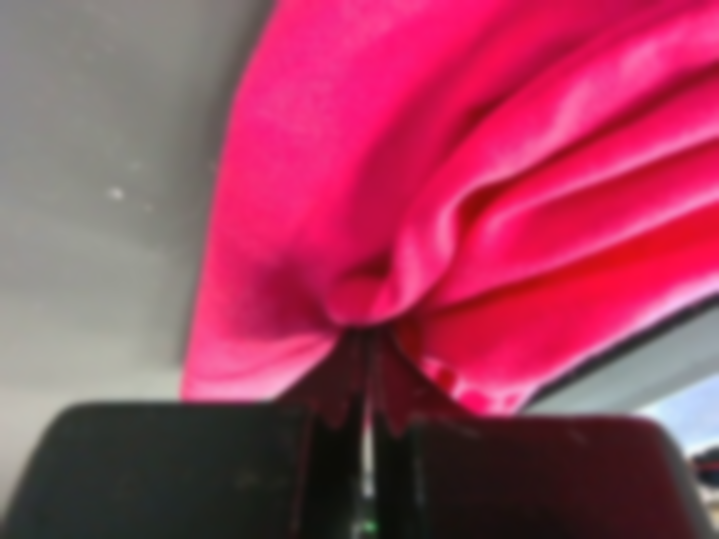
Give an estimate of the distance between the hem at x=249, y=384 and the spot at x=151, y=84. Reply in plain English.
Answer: Roughly 90 millimeters.
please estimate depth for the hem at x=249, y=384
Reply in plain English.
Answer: About 135 millimeters from the camera.
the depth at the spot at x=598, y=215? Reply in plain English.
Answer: I'd say 85 millimeters.
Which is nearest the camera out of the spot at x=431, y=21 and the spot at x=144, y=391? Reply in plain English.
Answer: Pretty sure it's the spot at x=431, y=21.
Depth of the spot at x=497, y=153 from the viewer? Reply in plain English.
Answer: That's 81 millimeters.
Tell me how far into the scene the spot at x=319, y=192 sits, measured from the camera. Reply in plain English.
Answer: It's about 96 millimeters away.
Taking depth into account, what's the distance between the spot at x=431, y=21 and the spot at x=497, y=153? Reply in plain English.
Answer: Somewhere around 25 millimeters.
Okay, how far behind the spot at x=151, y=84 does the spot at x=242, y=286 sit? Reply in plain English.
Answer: The spot at x=242, y=286 sits 34 millimeters further back.
